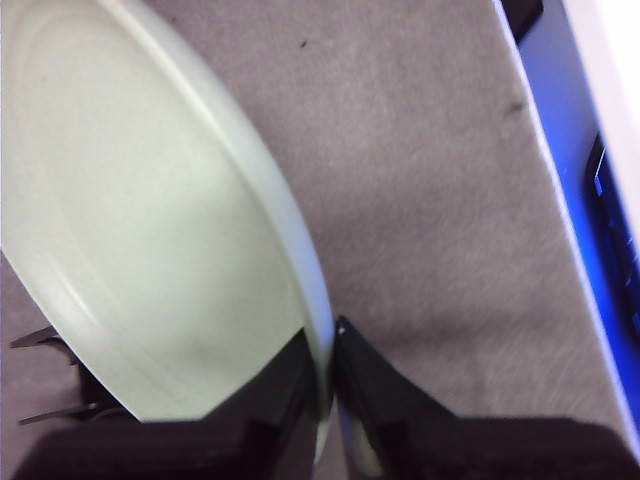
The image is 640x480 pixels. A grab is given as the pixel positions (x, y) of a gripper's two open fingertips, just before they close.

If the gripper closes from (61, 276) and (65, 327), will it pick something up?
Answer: No

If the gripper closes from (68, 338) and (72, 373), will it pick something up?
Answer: No

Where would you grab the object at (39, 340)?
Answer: [[57, 316], [60, 354]]

